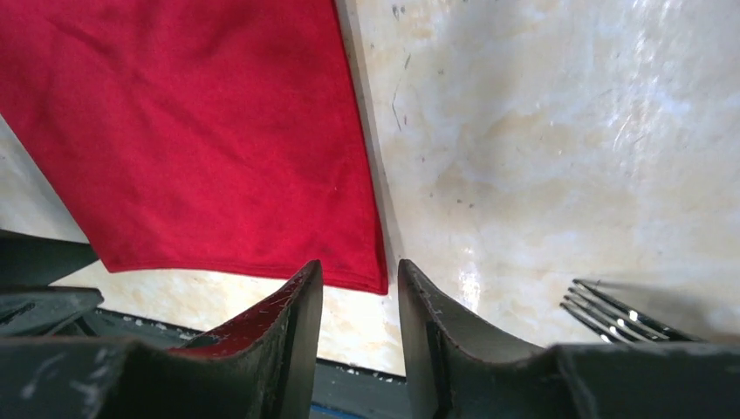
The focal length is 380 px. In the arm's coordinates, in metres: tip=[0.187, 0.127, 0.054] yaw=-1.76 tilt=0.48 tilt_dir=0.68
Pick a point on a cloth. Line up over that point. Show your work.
Cloth: at (178, 105)
Going straight down, the gripper lands at: (394, 208)
Offset right in the image ~ -0.118 m
Offset up in the image ~ 0.037 m
Image right, in the arm's axes = (cos(yaw), sin(yaw)) = (cos(-1.76), sin(-1.76)) = (-0.188, -0.982)
Image up, in the arm's axes = (-sin(yaw), cos(yaw)) = (0.982, -0.188)
Move = offset right * image right + offset up * image up = -0.118 * (-0.188, -0.982) + 0.037 * (0.982, -0.188) = (0.059, 0.109) m
Goal = tip + move = (0.187, 0.127) + (0.059, 0.109) = (0.246, 0.236) m
Length of the move = sqrt(0.059**2 + 0.109**2) = 0.124 m
Lined up before the move (within 0.02 m)? 0.124 >= 0.02, so no
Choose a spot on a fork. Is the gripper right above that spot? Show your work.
Fork: at (623, 326)
Going straight down, the gripper lands at: (394, 208)
Offset right in the image ~ 0.111 m
Offset up in the image ~ -0.035 m
Image right, in the arm's axes = (cos(yaw), sin(yaw)) = (cos(-1.76), sin(-1.76)) = (-0.188, -0.982)
Image up, in the arm's axes = (-sin(yaw), cos(yaw)) = (0.982, -0.188)
Move = offset right * image right + offset up * image up = 0.111 * (-0.188, -0.982) + (-0.035) * (0.982, -0.188) = (-0.055, -0.102) m
Goal = tip + move = (0.187, 0.127) + (-0.055, -0.102) = (0.132, 0.025) m
Length of the move = sqrt((-0.055)**2 + (-0.102)**2) = 0.116 m
Lined up (within 0.02 m)? 0.116 >= 0.02, so no
